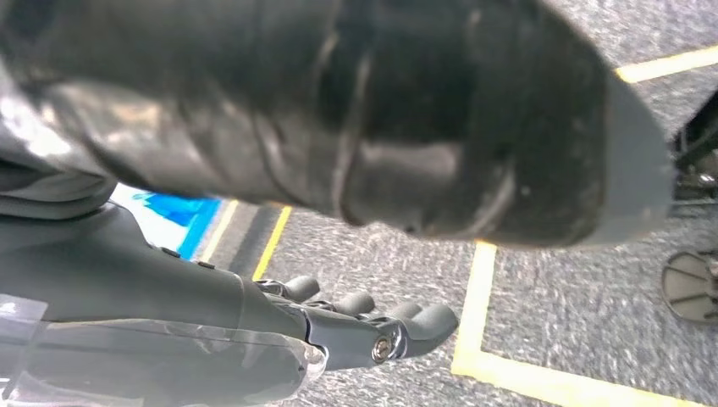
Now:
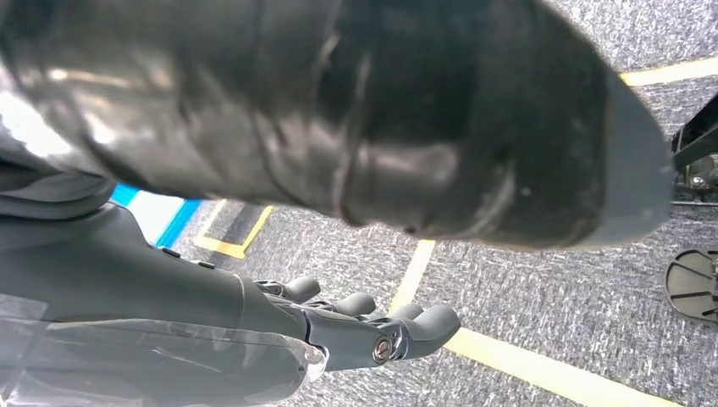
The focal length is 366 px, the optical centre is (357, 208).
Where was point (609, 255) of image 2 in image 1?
[602, 264]
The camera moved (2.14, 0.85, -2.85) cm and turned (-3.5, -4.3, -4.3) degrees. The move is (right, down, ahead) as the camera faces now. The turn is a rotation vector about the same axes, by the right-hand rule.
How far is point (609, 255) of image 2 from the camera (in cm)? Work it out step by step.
Match in image 1: (602, 264)
Lens distortion: small
Without the rotation = (602, 264) rotated by (3.5, 4.3, 4.3) degrees = (637, 264)
Shift in x = 637 - 609 = 28 px
Pixels from centre = 637 - 357 = 280 px
Depth = (focal length × move right - pixels from centre × move ahead) / shift = (366 × 2.14 - 280 × (-2.85)) / 28 = (783.24 - (-798)) / 28 = 1581.24 / 28 = 56.5 cm
